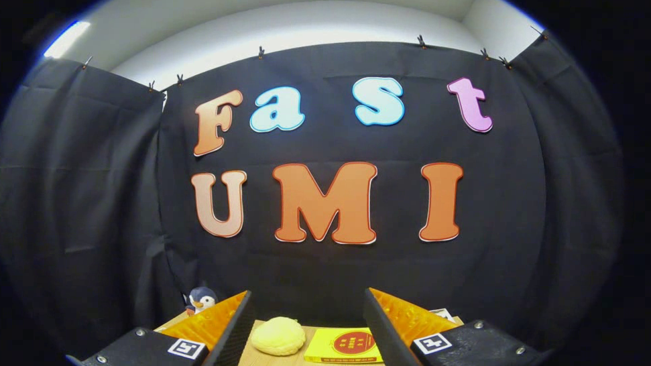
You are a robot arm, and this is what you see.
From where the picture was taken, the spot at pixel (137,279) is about 66.1 cm away.
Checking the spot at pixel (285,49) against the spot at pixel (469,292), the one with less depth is the spot at pixel (469,292).
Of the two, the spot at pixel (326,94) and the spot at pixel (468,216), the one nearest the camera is the spot at pixel (468,216).
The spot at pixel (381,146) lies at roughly 71.8 cm from the camera.
